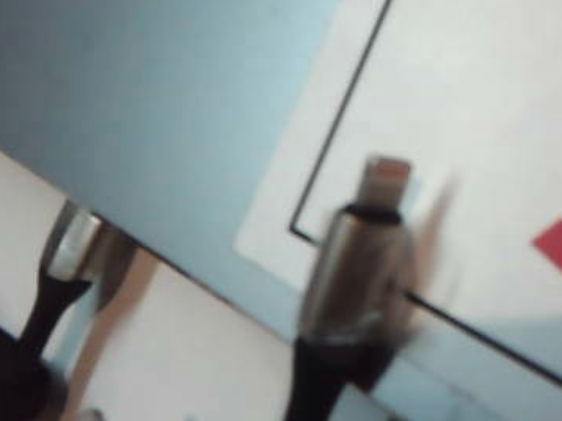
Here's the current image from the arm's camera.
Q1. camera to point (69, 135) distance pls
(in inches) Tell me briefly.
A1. I'd say 5.6 inches.

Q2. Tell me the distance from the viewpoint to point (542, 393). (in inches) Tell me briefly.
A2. 3.2 inches or so.

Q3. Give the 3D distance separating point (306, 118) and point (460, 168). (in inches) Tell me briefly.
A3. They're about 1.1 inches apart.

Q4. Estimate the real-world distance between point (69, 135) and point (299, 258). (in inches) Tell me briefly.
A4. Roughly 2.4 inches.

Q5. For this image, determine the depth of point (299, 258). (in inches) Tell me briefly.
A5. It's about 4.1 inches away.

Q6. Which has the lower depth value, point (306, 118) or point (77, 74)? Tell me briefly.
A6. Going with point (306, 118).

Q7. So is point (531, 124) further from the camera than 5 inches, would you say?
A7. no

